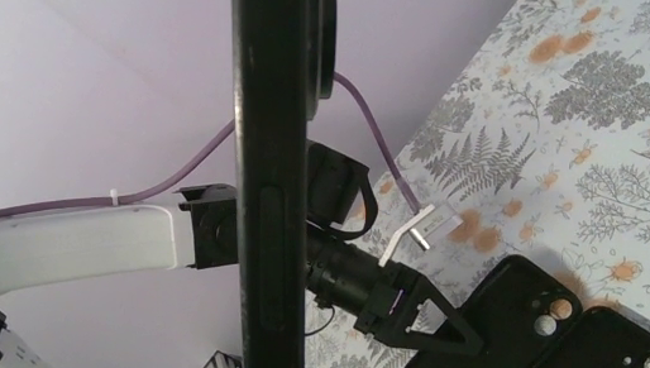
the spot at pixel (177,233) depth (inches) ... 17
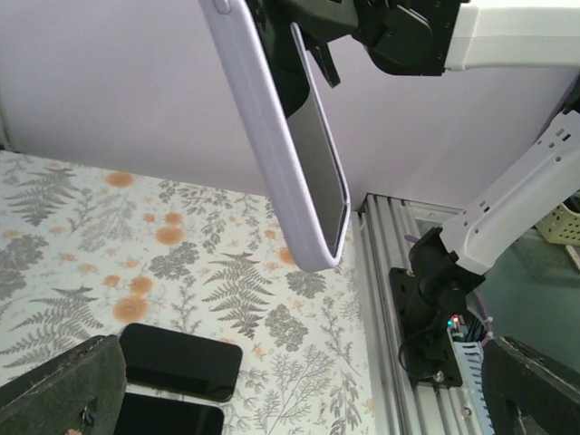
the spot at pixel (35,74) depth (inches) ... 27
